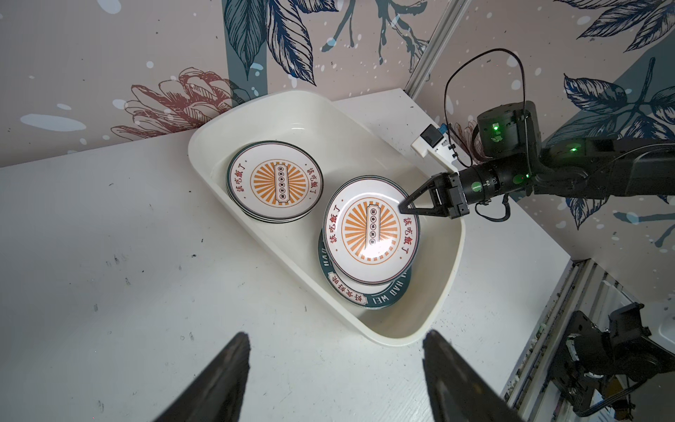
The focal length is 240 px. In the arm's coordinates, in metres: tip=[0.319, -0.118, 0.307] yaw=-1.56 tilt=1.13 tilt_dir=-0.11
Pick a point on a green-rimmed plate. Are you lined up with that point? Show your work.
Green-rimmed plate: pixel (380, 299)
Spot straight below the gripper: (277, 382)
Offset right in the picture: about 0.152 m
Offset up in the picture: about 0.106 m
Picture right, in the arm's axes = (cos(yaw), sin(yaw)) = (cos(-1.56), sin(-1.56)) = (0.011, -1.000)
Picture up, in the arm's axes = (-sin(yaw), cos(yaw)) = (1.000, 0.011)
Move = offset right * picture right + offset up * picture up = 0.152 * (0.011, -1.000) + 0.106 * (1.000, 0.011) = (0.108, -0.151) m
Target = tip + move = (0.319, -0.118) + (0.108, -0.151) = (0.427, -0.269) m
Length of the move = sqrt(0.108^2 + (-0.151)^2) = 0.186 m
Lined up (within 0.02 m)? 0.186 >= 0.02, so no
